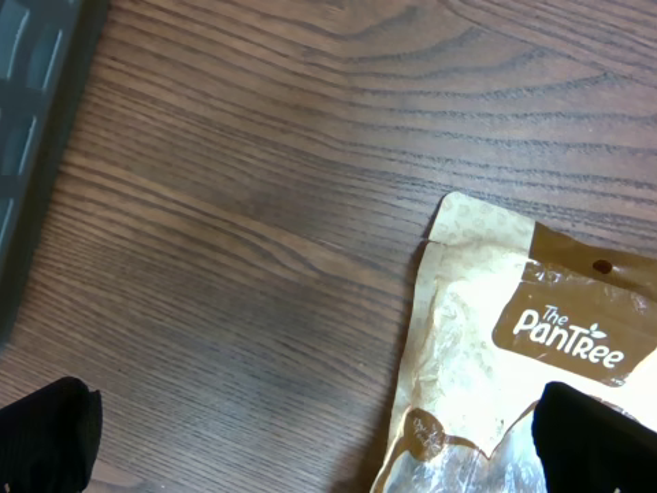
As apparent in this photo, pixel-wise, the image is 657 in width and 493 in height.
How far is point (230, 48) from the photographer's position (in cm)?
22.2

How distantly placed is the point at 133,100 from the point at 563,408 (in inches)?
9.05

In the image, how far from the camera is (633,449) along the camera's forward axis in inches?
2.69

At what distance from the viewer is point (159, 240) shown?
0.771 ft

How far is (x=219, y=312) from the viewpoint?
0.780 feet

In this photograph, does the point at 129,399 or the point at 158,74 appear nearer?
the point at 158,74

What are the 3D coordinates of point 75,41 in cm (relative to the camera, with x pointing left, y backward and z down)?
(12.1, -20.6, -9.8)

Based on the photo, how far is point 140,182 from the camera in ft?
0.76

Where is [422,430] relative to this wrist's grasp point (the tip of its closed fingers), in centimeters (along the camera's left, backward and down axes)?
(-5.0, -11.7, 5.3)

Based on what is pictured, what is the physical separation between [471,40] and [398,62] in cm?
3.6

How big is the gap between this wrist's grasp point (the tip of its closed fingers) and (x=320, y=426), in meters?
0.16

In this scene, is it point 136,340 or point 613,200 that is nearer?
point 613,200

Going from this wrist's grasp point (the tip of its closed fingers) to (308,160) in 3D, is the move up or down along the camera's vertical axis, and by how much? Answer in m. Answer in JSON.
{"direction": "up", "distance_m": 0.078}

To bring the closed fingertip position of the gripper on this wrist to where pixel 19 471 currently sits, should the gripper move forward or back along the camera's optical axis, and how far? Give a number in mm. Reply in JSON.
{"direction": "back", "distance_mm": 24}

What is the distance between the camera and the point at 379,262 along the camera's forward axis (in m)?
0.23

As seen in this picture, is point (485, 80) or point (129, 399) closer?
point (485, 80)

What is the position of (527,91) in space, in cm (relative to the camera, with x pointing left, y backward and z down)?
(-9.5, -21.8, -7.5)

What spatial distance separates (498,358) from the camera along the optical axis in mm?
207

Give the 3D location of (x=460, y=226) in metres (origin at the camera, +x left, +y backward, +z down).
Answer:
(-0.065, -0.225, -0.010)

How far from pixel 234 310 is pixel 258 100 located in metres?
0.11

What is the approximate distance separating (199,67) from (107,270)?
0.12 m

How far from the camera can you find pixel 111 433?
0.25 m

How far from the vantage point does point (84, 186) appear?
0.23 metres

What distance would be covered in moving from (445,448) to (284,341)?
0.09 m

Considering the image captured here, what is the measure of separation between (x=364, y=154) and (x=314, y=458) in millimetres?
167
